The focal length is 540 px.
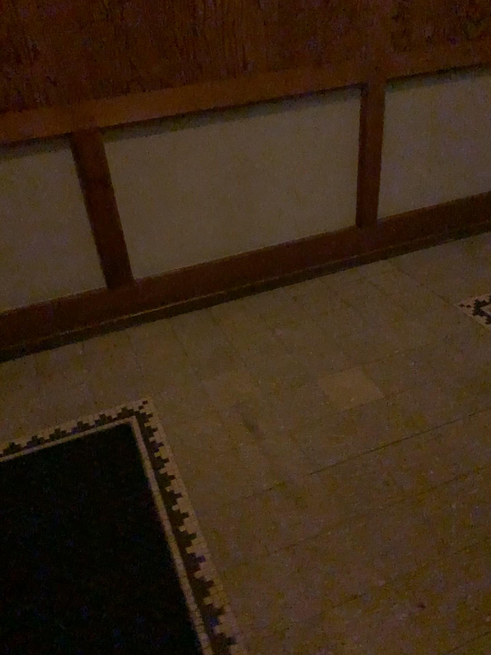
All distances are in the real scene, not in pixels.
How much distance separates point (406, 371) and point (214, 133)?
124 centimetres

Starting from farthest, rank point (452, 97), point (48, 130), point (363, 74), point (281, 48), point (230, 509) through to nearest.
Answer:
point (452, 97)
point (363, 74)
point (281, 48)
point (48, 130)
point (230, 509)

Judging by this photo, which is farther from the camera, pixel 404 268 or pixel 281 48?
pixel 404 268

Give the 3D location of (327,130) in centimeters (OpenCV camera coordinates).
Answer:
(37, -85, 244)

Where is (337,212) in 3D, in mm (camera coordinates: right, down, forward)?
(461, -535, 2695)

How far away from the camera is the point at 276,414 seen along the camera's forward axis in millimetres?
1960

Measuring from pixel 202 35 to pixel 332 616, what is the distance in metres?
1.96

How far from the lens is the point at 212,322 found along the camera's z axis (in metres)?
2.49

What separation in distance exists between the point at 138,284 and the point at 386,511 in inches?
57.2

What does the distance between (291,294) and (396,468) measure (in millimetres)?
1138

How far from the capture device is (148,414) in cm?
200

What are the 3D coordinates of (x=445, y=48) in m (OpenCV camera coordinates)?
(0.90, -1.21, 2.43)

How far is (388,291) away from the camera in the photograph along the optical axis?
2602 mm

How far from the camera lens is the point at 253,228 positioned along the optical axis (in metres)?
2.56

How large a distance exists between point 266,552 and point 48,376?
1.22 metres

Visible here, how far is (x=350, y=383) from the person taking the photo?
207 cm

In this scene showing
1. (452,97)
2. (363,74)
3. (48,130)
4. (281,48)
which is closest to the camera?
(48,130)

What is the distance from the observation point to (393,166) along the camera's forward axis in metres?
2.67

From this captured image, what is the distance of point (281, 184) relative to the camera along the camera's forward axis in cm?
250

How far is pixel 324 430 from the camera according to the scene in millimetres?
1879

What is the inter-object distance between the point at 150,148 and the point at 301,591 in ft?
5.54

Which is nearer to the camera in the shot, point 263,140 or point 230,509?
point 230,509

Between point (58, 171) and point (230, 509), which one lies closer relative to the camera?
point (230, 509)
